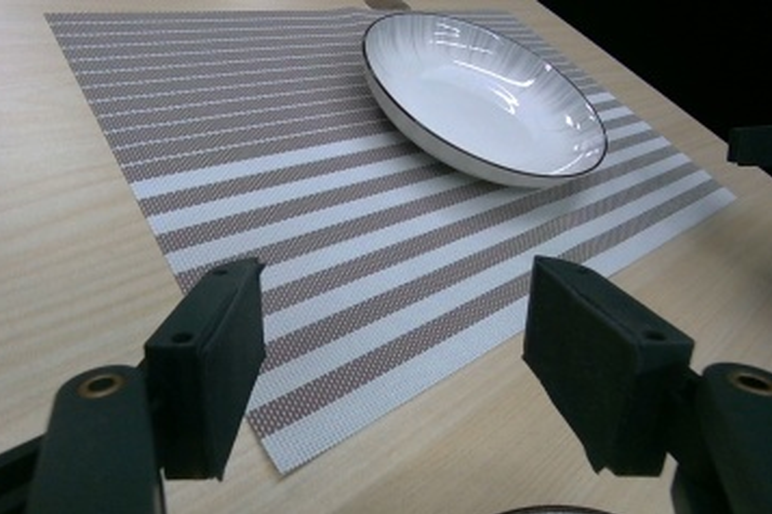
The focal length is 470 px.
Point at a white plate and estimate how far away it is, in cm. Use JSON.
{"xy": [474, 98], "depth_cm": 36.6}
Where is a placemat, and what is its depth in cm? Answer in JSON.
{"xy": [273, 169], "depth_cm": 25.7}
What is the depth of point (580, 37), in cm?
54.9
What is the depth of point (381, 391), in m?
0.196
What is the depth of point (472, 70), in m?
0.382
